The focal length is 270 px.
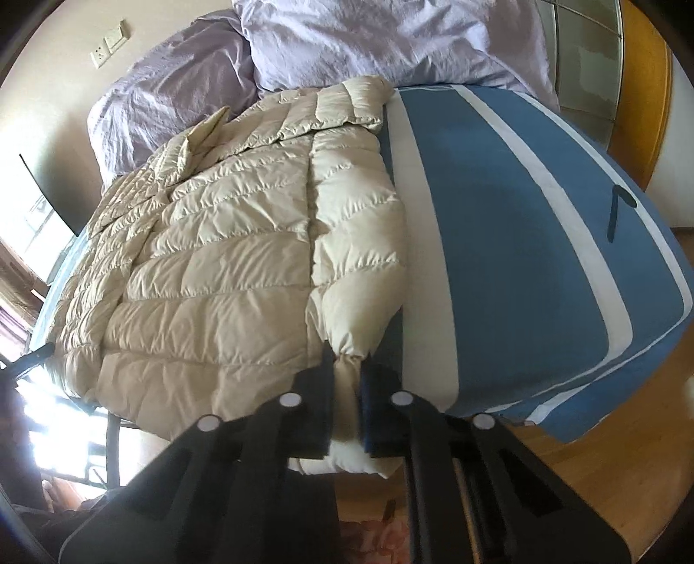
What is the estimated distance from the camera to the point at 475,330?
0.132m

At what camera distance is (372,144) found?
22.2 cm

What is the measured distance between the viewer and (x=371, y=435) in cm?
6.8

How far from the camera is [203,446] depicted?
54 mm

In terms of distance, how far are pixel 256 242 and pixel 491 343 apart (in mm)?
161

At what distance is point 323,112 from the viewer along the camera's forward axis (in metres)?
0.250

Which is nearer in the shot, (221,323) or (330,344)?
(330,344)

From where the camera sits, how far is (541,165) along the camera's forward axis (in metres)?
0.195

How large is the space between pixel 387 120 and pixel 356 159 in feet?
0.538

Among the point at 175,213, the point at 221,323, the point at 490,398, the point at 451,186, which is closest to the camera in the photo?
the point at 490,398

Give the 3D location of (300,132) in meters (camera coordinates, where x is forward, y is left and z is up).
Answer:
(0.248, 0.049, 0.160)

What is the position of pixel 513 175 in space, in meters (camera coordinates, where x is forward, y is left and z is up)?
(0.196, -0.156, 0.100)

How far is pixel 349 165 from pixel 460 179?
10.0 centimetres

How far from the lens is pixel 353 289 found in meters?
0.119

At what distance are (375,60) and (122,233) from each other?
476 millimetres

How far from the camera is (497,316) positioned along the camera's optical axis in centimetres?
13.4

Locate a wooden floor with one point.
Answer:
[585, 455]

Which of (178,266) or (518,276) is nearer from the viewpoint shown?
(518,276)
